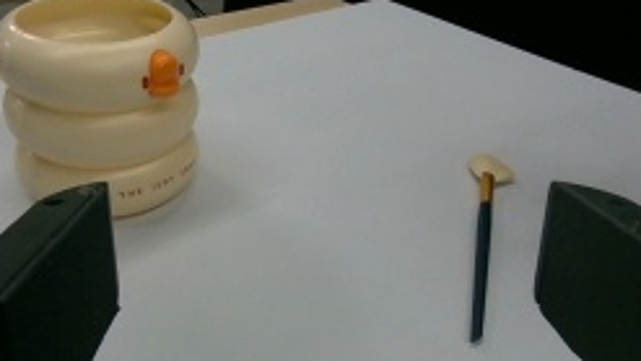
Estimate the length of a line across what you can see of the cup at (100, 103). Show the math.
Real size ≈ 9.8 cm
Edge pixels: (3, 103), (198, 103)
Size in pixels = 198 - 3 = 195 px
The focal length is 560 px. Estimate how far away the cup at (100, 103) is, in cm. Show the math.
Distance from the camera = focal length × real size / size in pixels = 560 × 9.8 / 195 = 28.1 cm
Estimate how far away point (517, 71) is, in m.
0.532
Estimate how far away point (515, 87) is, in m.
0.500
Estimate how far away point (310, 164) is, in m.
0.369
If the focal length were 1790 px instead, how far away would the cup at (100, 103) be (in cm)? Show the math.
Distance from the camera = focal length × real size / size in pixels = 1790 × 9.8 / 195 = 90.0 cm
